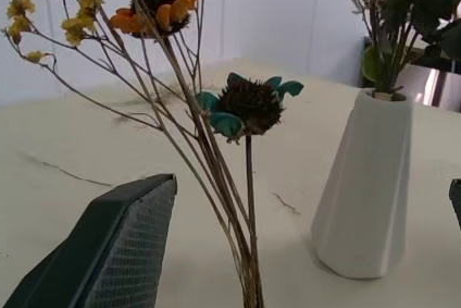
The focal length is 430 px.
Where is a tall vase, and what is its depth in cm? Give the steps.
Pixel: (358, 228)
Endpoints: (356, 278), (366, 91)
Size in pixels = sqrt((366 - 356)**2 + (278 - 91)**2) = 187 px
Physical size ~ 14.3 cm
Depth = focal length * physical size / size in pixels = 430 * 14.3 / 187 = 32.9 cm
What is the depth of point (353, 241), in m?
0.32
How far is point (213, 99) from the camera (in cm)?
18.6
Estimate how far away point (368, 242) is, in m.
0.32
